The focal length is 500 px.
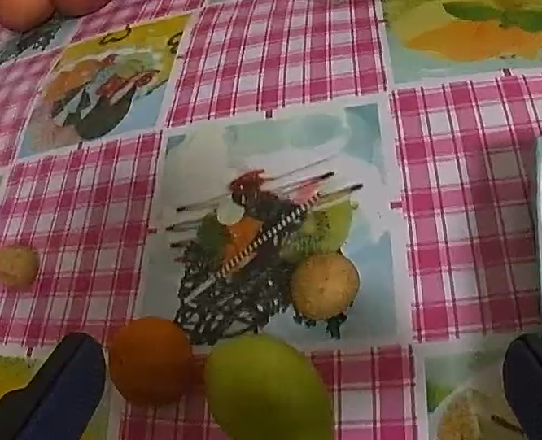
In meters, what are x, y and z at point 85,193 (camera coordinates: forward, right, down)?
(0.270, -0.106, -0.014)

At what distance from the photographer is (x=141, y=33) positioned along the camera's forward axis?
335mm

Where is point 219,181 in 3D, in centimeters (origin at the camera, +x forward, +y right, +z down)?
(24.4, -2.5, -1.9)

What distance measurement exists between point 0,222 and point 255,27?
0.20m

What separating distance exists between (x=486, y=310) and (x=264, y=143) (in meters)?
0.13

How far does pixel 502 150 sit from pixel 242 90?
0.461 ft

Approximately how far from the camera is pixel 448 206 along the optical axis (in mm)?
203

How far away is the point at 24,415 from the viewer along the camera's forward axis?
0.08m

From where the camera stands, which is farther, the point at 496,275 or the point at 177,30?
the point at 177,30

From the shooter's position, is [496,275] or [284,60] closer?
[496,275]

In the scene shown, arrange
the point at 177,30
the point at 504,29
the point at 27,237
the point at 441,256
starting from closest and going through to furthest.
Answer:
the point at 441,256 → the point at 504,29 → the point at 27,237 → the point at 177,30

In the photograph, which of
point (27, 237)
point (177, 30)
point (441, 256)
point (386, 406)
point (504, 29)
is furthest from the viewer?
point (177, 30)

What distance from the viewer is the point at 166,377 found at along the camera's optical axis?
0.18m

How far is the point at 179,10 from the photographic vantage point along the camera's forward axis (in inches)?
13.60

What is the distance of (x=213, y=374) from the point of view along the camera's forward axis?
0.526 ft

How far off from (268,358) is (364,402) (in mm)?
43

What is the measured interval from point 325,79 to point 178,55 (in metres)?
0.11

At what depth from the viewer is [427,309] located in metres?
0.18

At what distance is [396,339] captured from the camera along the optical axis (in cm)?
18.2

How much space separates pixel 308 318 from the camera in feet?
0.65

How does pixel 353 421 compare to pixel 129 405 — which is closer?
pixel 353 421

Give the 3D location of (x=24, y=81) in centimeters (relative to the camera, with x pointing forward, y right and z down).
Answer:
(35.3, -19.9, -10.8)

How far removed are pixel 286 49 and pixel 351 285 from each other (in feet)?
0.51
